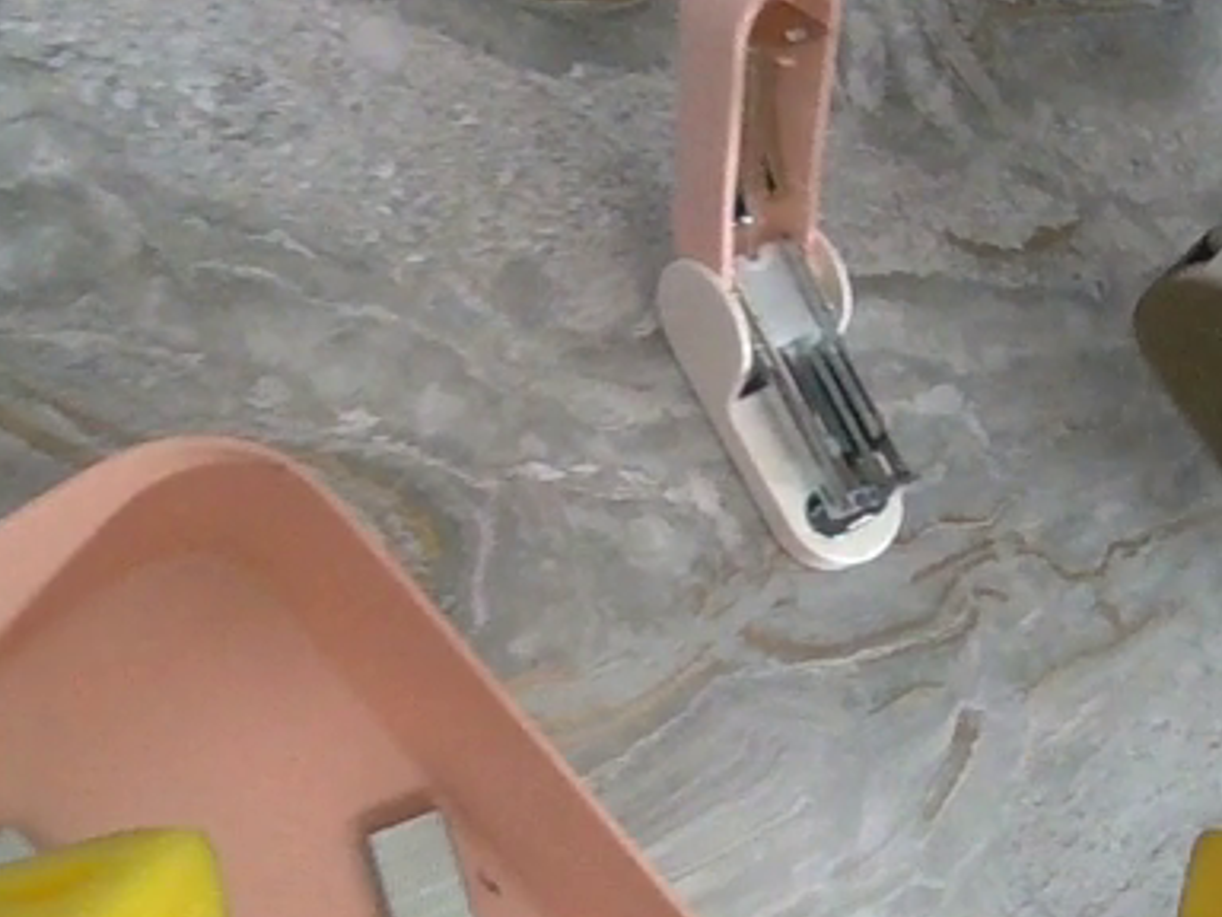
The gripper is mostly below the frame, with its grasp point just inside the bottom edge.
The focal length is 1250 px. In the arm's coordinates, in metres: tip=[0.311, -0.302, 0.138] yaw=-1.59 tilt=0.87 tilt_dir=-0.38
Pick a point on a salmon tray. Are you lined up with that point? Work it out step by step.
Salmon tray: at (224, 476)
Where the gripper would land, going straight down: (420, 892)
Offset right in the picture ≈ -0.036 m
Offset up in the picture ≈ 0.053 m
Picture right, in the arm's axes = (cos(yaw), sin(yaw)) = (cos(-1.59), sin(-1.59)) = (-0.019, -1.000)
Picture up, in the arm's axes = (-sin(yaw), cos(yaw)) = (1.000, -0.019)
Move = offset right * picture right + offset up * picture up = -0.036 * (-0.019, -1.000) + 0.053 * (1.000, -0.019) = (0.054, 0.035) m
Target = tip + move = (0.311, -0.302) + (0.054, 0.035) = (0.365, -0.267) m
Length of the move = sqrt(0.054^2 + 0.035^2) = 0.064 m
Lined up (within 0.02 m)? 0.064 >= 0.02, so no
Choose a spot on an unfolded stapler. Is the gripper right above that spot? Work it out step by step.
Unfolded stapler: at (790, 383)
Where the gripper would land, going straight down: (420, 892)
Offset right in the picture ≈ 0.059 m
Offset up in the picture ≈ 0.087 m
Picture right, in the arm's axes = (cos(yaw), sin(yaw)) = (cos(-1.59), sin(-1.59)) = (-0.019, -1.000)
Picture up, in the arm's axes = (-sin(yaw), cos(yaw)) = (1.000, -0.019)
Move = offset right * picture right + offset up * picture up = 0.059 * (-0.019, -1.000) + 0.087 * (1.000, -0.019) = (0.086, -0.061) m
Target = tip + move = (0.311, -0.302) + (0.086, -0.061) = (0.397, -0.363) m
Length of the move = sqrt(0.086^2 + (-0.061)^2) = 0.105 m
Lined up (within 0.02 m)? 0.105 >= 0.02, so no
